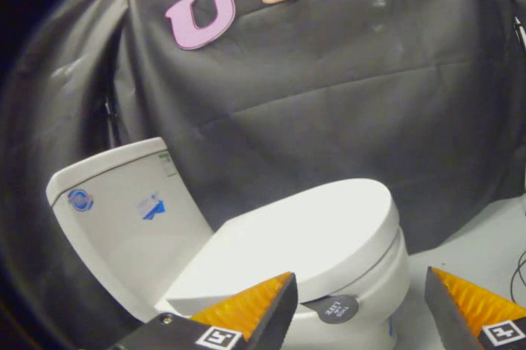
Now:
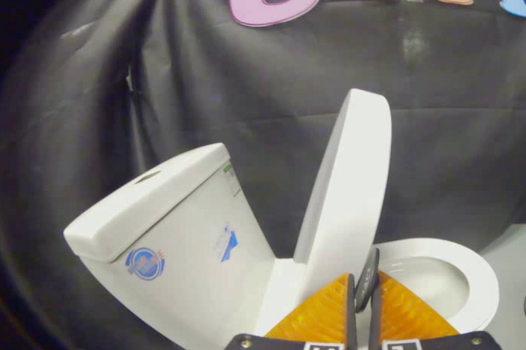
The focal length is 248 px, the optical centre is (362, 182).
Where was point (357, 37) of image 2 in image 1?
[269, 38]
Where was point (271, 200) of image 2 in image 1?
[226, 193]
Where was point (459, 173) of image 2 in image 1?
[395, 142]
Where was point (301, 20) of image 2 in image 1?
[225, 36]
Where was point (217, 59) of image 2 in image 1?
[170, 80]
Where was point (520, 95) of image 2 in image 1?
[443, 53]
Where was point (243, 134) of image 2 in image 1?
[197, 138]
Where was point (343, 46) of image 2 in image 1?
[259, 48]
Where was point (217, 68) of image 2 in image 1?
[170, 87]
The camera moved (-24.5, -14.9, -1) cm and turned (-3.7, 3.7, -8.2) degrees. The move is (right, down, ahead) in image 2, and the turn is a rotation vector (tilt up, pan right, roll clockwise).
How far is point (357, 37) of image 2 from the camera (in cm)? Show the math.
In image 1: (269, 38)
Lens distortion: too large to triangulate
Depth by eye ≈ 59.8 cm
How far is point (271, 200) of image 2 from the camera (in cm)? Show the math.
In image 1: (226, 193)
Lens distortion: too large to triangulate
Depth by eye ≈ 79.2 cm
